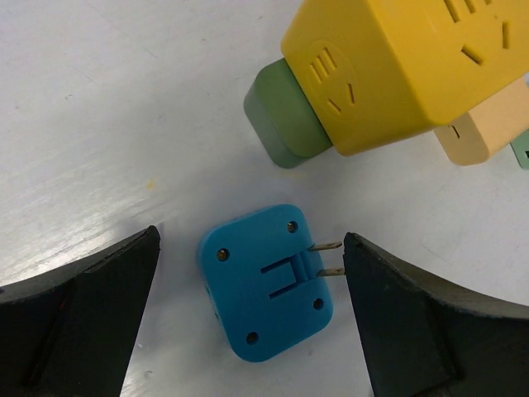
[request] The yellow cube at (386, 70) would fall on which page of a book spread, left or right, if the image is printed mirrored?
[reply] left
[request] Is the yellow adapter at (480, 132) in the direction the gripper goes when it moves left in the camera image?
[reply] no
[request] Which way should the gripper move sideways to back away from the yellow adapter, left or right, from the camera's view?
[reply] left
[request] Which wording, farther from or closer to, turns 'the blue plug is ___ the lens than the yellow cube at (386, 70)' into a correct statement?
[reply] farther from
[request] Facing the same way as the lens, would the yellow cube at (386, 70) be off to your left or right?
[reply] right
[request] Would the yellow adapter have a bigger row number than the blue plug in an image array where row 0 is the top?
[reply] no
